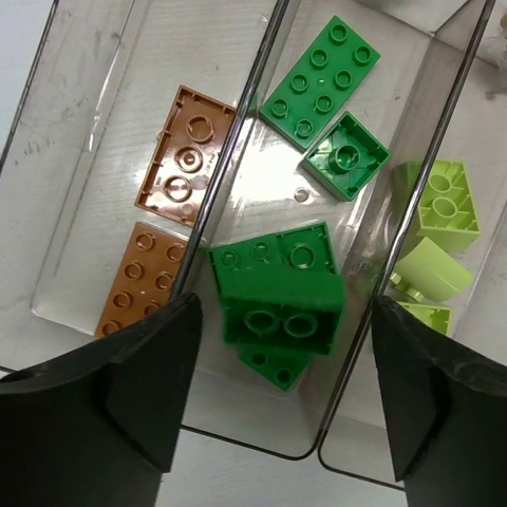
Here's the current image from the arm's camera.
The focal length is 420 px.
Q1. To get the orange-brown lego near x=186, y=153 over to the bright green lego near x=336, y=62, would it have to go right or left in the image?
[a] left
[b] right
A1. b

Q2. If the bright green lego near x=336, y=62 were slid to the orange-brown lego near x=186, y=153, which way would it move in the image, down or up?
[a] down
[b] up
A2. a

